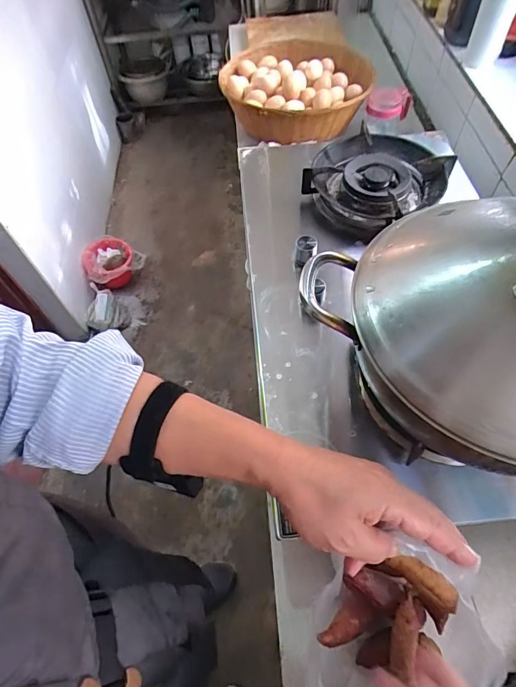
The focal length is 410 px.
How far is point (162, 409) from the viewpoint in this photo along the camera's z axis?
324mm

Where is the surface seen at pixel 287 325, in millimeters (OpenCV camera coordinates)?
(44, -28, 606)

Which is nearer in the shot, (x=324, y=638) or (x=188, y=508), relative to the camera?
(x=324, y=638)

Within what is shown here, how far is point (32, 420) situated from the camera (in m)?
0.310

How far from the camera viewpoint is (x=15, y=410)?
304mm

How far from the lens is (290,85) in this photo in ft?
2.995

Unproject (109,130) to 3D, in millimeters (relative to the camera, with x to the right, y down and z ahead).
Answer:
(-784, -1123, 2135)

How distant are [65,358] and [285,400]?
302 mm

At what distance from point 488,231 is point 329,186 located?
1.446 ft

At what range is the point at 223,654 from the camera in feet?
3.602

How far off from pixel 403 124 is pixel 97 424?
3.184ft

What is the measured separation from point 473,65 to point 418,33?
0.921 feet

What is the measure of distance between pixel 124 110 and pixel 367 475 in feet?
7.786

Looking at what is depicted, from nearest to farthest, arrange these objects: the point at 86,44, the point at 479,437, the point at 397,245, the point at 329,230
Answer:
the point at 479,437 < the point at 397,245 < the point at 329,230 < the point at 86,44

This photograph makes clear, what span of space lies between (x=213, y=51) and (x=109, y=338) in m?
1.991

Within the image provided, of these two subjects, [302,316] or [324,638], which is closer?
[324,638]

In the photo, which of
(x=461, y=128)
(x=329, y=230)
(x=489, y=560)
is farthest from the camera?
(x=461, y=128)

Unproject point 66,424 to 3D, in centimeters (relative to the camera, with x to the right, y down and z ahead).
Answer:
(-14.7, 6.2, 31.2)

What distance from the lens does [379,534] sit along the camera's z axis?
0.300 m

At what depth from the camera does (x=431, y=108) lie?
97.5 centimetres

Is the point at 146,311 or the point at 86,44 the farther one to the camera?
the point at 86,44

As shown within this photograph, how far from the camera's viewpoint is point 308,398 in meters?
0.549

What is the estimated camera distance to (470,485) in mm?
484
